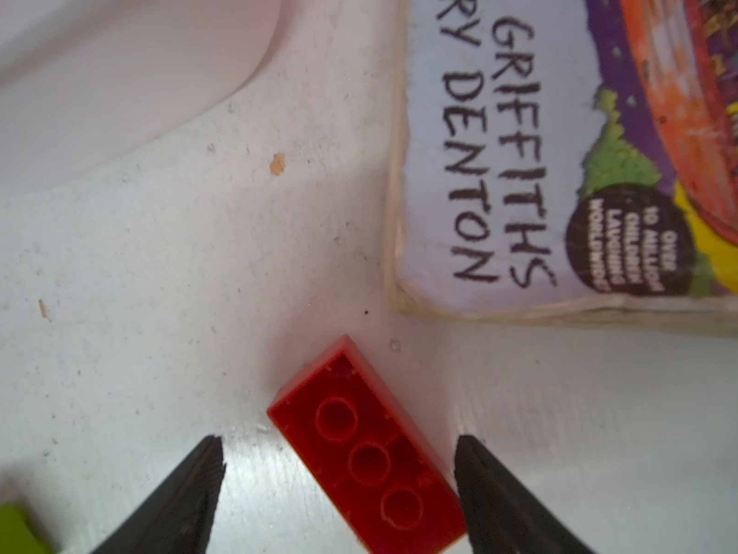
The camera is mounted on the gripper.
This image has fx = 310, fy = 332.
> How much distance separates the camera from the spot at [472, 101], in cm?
8.7 centimetres
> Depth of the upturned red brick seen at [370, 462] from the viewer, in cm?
9.7 centimetres
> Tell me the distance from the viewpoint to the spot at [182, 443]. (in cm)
11.6 centimetres
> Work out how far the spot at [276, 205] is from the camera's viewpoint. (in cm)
11.3 centimetres
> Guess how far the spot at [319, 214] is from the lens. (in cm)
11.4 centimetres
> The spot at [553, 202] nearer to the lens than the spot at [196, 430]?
Yes
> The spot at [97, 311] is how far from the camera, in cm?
11.2 centimetres
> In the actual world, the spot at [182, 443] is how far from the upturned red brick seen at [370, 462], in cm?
7.6 centimetres
